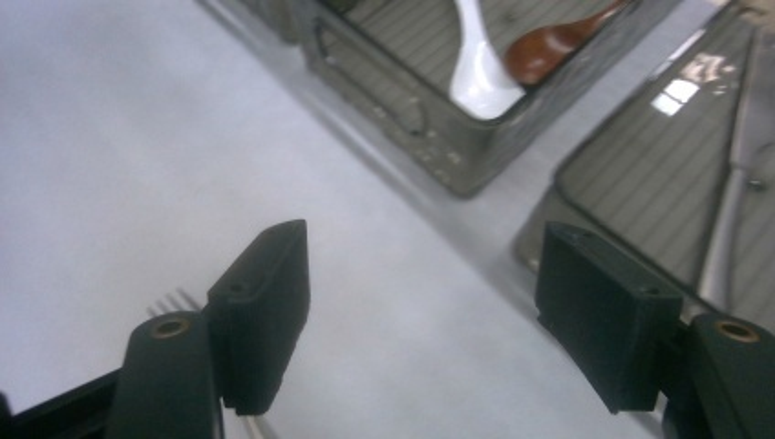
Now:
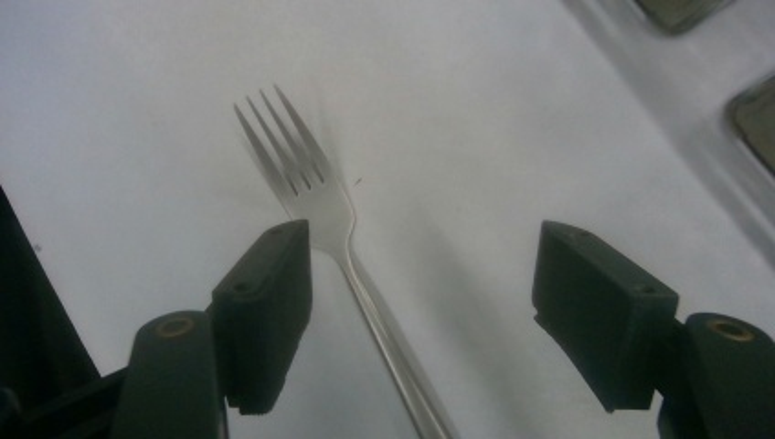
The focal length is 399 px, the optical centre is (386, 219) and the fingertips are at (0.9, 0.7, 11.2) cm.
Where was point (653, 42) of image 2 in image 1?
[453, 205]
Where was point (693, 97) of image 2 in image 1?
[489, 239]
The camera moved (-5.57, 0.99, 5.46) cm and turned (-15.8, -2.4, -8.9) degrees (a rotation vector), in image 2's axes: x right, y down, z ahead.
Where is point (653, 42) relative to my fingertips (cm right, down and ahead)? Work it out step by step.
Match in image 1: (453, 205)
Lens distortion: small
With the camera's turn undone = (453, 205) rotated by (15.8, 2.4, 8.9) degrees = (484, 103)
Shift in x = 484 − 653 = -169 px
Pixels from centre = 484 − 386 = 98 px
Depth = (focal length × move right − pixels from centre × move ahead) / shift = (399 × (-5.57) − 98 × 5.46) / (-169) = (-2222.43 − 535.08) / (-169) = -2757.51 / (-169) = 16.3 cm
Right of the camera = (x − centre x) × depth / focal length = (653 − 386) × 16.3 / 399 = 10.9 cm
Down from the camera = (y − centre y) × depth / focal length = (42 − 219) × 16.3 / 399 = -7.2 cm
Offset = (right, down, depth) − fingertips = (10.9, -7.2, 16.3) − (0.9, 0.7, 11.2) = (10.0, -7.9, 5.1) cm
Would closing now pinch that exact spot? no
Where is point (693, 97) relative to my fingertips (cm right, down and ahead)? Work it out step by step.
Match in image 1: (489, 239)
Lens distortion: small
With the camera's turn undone = (489, 239) rotated by (15.8, 2.4, 8.9) degrees = (513, 145)
Shift in x = 513 − 693 = -180 px
Pixels from centre = 513 − 386 = 127 px
Depth = (focal length × move right − pixels from centre × move ahead) / shift = (399 × (-5.57) − 127 × 5.46) / (-180) = (-2222.43 − 693.42) / (-180) = -2915.85 / (-180) = 16.2 cm
Right of the camera = (x − centre x) × depth / focal length = (693 − 386) × 16.2 / 399 = 12.5 cm
Down from the camera = (y − centre y) × depth / focal length = (97 − 219) × 16.2 / 399 = -5.0 cm
Offset = (right, down, depth) − fingertips = (12.5, -5.0, 16.2) − (0.9, 0.7, 11.2) = (11.6, -5.7, 5.0) cm
Would closing now pinch that exact spot? no
